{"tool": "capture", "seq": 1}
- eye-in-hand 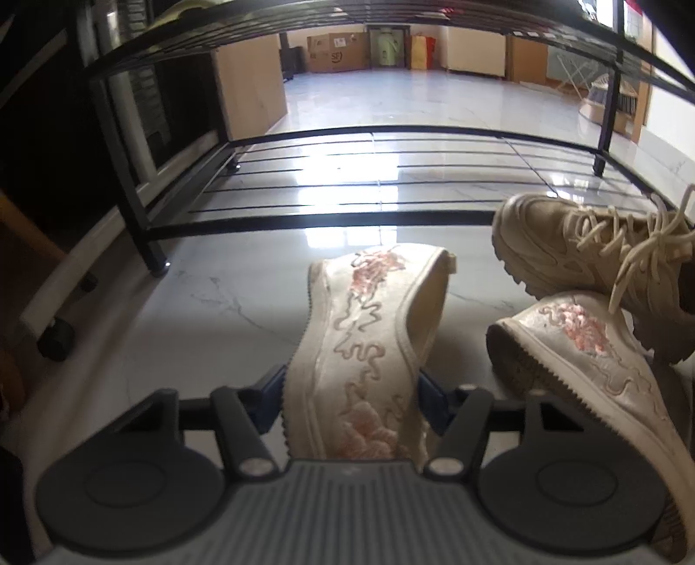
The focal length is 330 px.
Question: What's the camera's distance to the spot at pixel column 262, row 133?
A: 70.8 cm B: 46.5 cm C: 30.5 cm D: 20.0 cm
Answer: A

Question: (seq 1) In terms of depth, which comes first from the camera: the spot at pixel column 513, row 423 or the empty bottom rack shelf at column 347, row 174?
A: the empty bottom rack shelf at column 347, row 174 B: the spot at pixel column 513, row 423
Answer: B

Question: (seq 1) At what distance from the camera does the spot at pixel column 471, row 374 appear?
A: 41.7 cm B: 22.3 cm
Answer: B

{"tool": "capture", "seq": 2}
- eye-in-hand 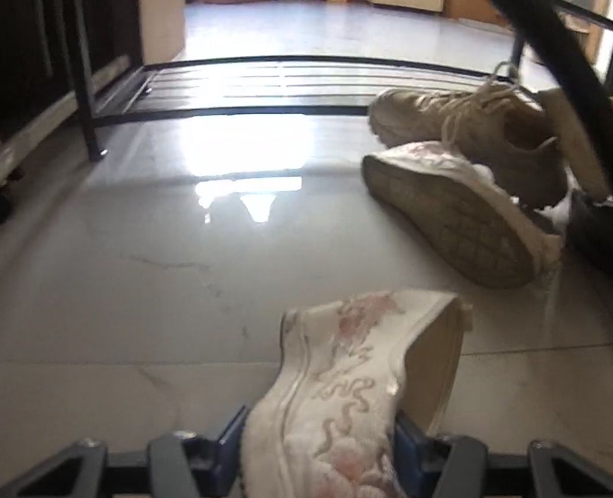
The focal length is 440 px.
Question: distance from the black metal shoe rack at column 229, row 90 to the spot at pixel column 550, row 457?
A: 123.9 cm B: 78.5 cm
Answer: B

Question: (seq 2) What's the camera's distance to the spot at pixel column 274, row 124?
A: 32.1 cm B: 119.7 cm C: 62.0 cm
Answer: C

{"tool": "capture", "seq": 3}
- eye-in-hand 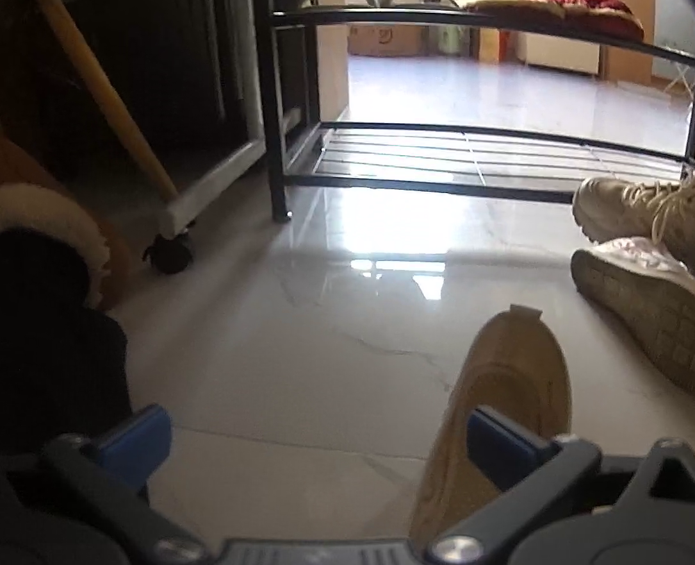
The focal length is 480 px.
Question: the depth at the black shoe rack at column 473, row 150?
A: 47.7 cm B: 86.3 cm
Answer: B

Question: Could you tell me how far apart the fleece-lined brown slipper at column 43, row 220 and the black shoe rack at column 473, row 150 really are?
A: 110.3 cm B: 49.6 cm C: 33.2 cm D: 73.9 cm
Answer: D

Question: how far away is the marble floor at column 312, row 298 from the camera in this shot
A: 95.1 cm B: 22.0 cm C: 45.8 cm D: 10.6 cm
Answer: C

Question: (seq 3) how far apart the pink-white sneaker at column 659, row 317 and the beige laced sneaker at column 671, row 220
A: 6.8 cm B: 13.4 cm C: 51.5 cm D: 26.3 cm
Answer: B

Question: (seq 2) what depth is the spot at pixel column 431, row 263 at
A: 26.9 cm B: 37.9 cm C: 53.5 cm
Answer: B

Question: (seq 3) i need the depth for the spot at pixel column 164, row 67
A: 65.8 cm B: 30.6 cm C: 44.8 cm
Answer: A

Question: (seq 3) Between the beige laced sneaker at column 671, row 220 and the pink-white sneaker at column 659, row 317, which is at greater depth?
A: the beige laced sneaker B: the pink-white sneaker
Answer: A

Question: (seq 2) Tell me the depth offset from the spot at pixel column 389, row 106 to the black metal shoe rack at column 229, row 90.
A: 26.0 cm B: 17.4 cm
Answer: A

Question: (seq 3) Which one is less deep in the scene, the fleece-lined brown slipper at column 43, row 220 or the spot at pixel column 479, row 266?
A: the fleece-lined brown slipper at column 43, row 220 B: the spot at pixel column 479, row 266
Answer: A

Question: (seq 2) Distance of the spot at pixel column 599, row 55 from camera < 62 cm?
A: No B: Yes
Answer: A

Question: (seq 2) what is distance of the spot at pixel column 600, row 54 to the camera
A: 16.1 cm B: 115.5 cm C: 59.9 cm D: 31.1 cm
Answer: B

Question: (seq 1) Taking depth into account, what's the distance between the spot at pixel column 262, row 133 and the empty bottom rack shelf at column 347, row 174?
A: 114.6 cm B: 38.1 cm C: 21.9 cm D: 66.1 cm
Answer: B

